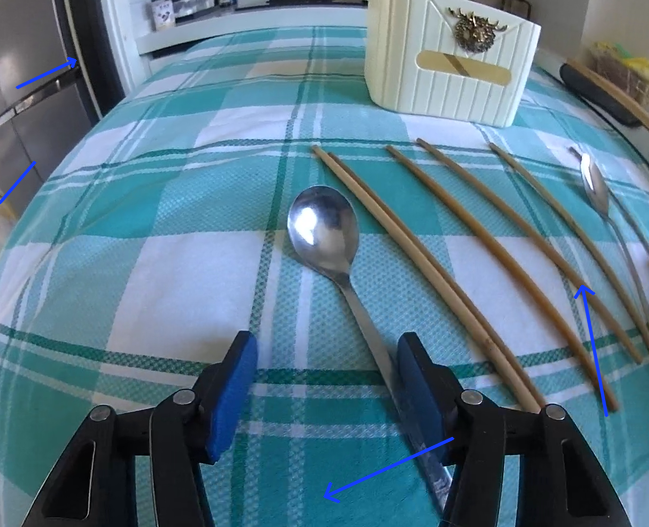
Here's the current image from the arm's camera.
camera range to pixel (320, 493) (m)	0.09
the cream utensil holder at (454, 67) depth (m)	0.21
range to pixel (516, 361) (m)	0.11
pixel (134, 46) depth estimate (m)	0.48
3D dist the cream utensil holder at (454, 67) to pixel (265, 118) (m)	0.18
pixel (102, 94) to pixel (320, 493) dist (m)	0.89
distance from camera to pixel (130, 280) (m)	0.14
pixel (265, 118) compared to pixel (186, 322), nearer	pixel (186, 322)
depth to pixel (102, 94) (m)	0.53
